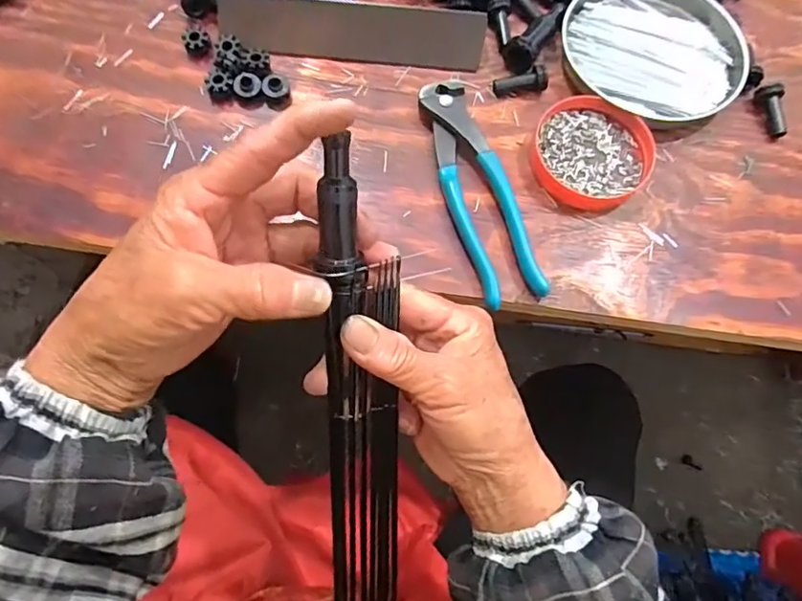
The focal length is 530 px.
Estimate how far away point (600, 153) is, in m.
0.356
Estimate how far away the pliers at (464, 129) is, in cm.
35.3
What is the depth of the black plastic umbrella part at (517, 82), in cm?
38.2
